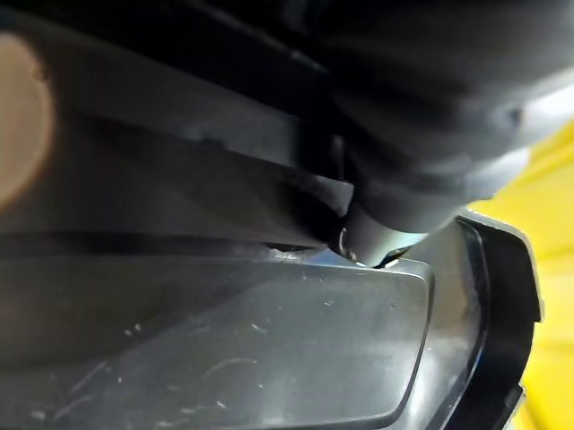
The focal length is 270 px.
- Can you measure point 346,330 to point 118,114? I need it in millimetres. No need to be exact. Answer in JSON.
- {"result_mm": 120}
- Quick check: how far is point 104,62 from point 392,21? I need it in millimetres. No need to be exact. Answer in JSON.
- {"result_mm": 74}
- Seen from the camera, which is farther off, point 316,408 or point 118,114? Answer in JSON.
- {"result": "point 316,408"}
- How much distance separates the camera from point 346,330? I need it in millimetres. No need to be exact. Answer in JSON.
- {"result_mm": 126}
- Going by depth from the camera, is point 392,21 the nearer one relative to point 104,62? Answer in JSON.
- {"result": true}
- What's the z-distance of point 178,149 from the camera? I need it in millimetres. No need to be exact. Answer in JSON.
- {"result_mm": 84}
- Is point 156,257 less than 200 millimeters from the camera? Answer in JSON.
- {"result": true}
